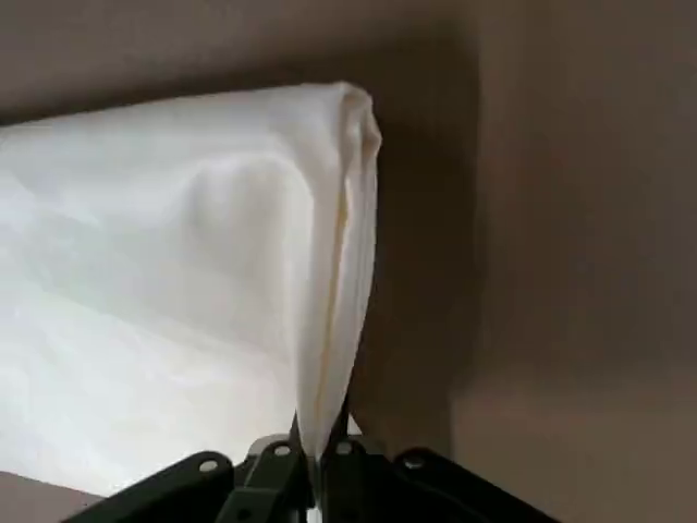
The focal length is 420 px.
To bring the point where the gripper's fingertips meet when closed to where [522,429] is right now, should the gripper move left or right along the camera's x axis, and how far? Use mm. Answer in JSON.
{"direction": "right", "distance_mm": 69}

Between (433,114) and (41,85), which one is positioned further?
(41,85)

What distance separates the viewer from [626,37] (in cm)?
8.1

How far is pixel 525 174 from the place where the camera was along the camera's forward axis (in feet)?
0.33

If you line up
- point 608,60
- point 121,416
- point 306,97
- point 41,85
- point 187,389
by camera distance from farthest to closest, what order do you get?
point 121,416 > point 187,389 > point 41,85 > point 306,97 > point 608,60

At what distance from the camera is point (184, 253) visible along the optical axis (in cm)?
14.1

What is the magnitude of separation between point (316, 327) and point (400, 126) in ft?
0.19

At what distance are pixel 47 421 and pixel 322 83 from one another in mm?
246

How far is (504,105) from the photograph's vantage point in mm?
93

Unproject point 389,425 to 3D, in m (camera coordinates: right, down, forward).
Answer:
(0.016, 0.065, 0.168)

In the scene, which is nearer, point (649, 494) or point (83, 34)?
point (83, 34)

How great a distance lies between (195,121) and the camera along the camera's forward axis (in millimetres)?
117

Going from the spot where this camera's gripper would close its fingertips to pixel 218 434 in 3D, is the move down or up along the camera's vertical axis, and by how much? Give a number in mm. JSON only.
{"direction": "down", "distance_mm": 22}

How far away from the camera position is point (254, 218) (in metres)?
0.13

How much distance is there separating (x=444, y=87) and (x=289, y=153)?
0.138 feet

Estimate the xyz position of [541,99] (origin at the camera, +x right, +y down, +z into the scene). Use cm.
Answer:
(4.1, -3.5, 9.0)

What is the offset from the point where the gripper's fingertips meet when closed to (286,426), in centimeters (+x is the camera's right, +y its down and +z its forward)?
(-1.7, 1.2, 1.7)

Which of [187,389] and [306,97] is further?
[187,389]

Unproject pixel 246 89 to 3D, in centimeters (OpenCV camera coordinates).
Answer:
(-2.7, -4.5, 10.9)

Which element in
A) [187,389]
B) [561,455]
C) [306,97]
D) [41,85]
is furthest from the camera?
[187,389]

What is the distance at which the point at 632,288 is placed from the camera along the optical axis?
10.8 cm

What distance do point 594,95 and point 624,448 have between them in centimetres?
11.6

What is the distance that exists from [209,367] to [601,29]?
0.16 m

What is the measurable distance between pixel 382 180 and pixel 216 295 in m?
0.07

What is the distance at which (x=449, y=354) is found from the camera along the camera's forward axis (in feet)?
0.45

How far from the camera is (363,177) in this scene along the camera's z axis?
10.8cm

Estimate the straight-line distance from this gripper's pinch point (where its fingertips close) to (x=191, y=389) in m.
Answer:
0.07
